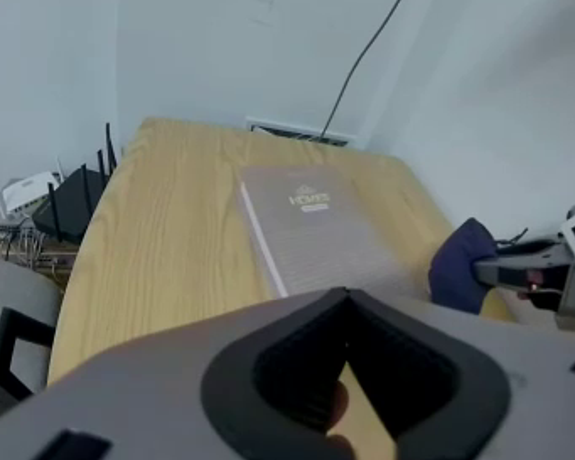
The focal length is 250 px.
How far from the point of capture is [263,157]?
46.4cm

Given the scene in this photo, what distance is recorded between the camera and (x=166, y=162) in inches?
15.37

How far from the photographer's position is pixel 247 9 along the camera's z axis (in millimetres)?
419

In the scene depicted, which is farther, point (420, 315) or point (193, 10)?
point (193, 10)

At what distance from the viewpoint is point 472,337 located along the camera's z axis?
6.5 centimetres

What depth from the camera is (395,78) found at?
0.519m

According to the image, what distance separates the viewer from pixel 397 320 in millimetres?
84

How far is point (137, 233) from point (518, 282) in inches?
16.52

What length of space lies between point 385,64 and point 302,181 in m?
0.423

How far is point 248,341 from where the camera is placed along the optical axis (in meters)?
0.078

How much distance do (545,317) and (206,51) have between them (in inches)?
33.54

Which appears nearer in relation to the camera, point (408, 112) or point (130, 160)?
point (130, 160)

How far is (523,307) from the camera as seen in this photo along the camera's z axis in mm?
333

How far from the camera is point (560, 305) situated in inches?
6.01

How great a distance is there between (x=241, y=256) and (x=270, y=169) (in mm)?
152

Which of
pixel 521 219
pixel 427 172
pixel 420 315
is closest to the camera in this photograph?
pixel 420 315

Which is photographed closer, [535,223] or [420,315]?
[420,315]

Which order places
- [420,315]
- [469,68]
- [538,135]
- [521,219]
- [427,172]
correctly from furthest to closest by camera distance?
1. [427,172]
2. [469,68]
3. [521,219]
4. [538,135]
5. [420,315]

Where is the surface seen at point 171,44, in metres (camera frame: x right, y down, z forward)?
(-0.284, -0.392, 0.467)

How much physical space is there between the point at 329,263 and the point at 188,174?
249 mm

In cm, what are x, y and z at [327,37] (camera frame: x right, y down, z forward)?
(7.8, -44.2, 47.5)

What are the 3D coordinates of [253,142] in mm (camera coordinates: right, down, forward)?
(-71, -170, 488)

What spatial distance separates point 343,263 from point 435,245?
0.726 feet
